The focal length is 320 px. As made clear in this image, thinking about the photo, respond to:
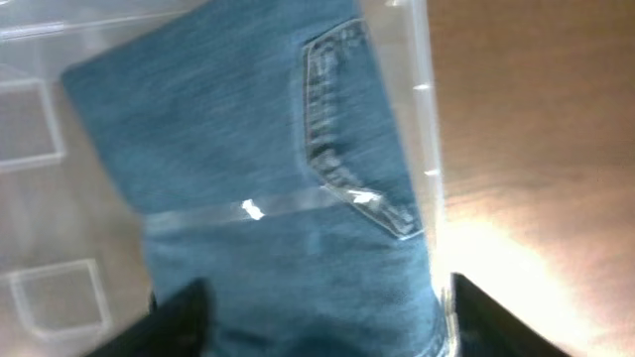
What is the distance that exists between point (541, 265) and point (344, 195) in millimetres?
291

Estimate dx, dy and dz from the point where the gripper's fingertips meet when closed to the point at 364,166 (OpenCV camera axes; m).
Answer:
(0.030, -0.042, 0.100)

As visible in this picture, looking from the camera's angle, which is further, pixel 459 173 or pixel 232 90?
pixel 459 173

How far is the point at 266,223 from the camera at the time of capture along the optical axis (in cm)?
20.7

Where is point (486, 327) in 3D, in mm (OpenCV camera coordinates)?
(38, 33, 70)

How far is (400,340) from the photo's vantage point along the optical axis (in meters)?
0.209

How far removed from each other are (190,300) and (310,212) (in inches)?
4.82

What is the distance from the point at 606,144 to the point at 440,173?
18.7cm

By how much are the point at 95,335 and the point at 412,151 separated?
1.210ft

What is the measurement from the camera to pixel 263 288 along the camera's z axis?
8.45 inches

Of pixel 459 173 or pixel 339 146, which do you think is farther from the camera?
pixel 459 173

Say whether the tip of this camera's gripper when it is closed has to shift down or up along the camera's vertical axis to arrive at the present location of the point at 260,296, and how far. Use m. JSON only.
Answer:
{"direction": "down", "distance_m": 0.045}

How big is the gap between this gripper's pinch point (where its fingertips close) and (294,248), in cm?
11.3

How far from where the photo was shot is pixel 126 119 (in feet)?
0.677

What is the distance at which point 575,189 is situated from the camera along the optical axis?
13.60 inches

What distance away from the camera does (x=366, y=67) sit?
7.42 inches

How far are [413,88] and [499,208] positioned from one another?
0.158 meters

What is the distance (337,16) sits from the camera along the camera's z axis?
0.179 metres

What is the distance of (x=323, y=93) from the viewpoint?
0.603ft

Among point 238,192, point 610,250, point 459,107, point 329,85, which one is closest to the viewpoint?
point 329,85

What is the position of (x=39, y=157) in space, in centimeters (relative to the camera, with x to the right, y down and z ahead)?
(-25.5, -1.9, 29.5)

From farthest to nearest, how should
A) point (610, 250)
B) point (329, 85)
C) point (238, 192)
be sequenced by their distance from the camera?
point (610, 250)
point (238, 192)
point (329, 85)

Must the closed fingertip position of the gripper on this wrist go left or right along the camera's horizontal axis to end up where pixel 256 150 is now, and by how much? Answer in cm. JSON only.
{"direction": "left", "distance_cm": 3.5}

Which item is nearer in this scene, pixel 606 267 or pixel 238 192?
pixel 238 192

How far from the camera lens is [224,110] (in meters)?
0.190

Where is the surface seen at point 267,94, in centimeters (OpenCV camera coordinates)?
(-2.7, -4.7, 18.4)

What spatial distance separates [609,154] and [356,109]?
332 mm
